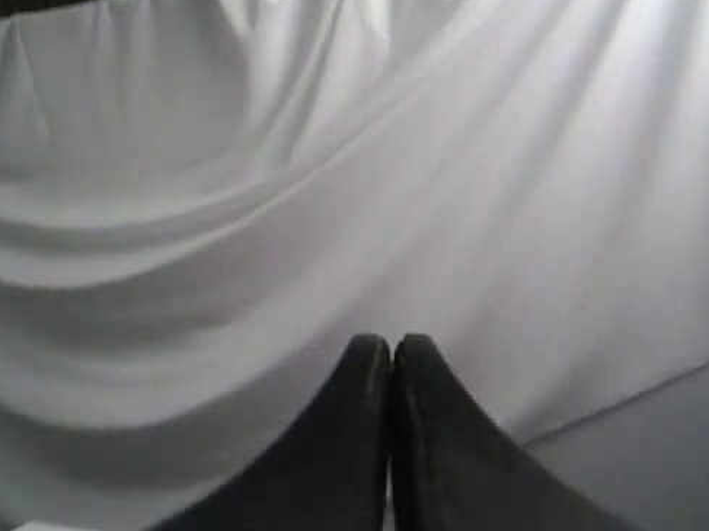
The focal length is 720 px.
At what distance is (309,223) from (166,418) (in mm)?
570

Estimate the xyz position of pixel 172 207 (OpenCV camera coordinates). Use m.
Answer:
(-0.379, -0.123, 1.512)

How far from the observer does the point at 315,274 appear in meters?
1.386

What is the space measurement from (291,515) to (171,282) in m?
1.524

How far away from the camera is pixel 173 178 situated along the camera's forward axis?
4.979 feet

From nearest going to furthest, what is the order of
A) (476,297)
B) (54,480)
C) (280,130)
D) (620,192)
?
(620,192), (476,297), (280,130), (54,480)

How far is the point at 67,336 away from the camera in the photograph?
1.718m

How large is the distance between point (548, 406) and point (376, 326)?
33.6 cm

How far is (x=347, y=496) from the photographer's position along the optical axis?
0.069 meters

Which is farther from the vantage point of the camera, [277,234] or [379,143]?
[277,234]

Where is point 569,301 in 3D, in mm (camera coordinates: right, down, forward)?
(354, 60, 1172)

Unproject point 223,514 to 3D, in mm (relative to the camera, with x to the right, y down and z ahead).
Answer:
(-12, 22, 67)

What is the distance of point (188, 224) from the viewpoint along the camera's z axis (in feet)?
4.895

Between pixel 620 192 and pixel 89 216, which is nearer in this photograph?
pixel 620 192

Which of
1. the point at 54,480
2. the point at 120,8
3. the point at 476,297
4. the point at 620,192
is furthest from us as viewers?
the point at 54,480

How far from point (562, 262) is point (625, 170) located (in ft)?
0.579

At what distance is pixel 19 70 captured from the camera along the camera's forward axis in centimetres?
168.7

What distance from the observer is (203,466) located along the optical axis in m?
1.595

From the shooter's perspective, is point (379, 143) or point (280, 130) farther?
point (280, 130)

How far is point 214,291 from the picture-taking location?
1.500 m

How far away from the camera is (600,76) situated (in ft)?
3.603

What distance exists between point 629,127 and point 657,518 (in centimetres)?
63.4

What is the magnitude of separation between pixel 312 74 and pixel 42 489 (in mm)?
1247
